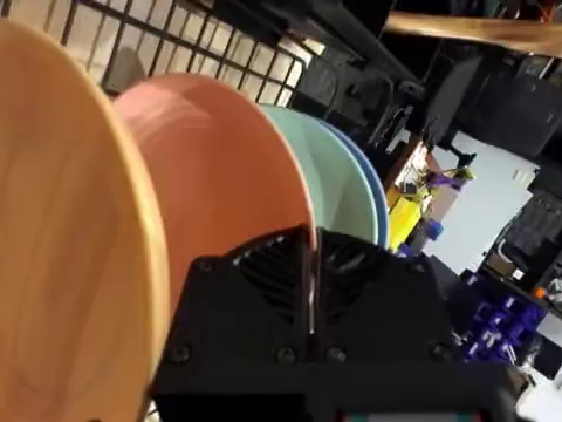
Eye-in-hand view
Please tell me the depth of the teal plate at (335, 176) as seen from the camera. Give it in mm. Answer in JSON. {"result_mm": 313}
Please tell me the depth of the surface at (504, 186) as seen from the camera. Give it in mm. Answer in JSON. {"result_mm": 4137}
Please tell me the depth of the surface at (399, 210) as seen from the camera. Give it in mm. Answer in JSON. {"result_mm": 1700}
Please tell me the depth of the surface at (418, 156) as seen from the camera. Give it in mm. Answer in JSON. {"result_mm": 1499}
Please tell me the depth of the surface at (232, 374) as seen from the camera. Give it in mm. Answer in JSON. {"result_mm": 107}
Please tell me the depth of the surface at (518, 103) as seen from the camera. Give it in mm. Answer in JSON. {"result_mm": 3284}
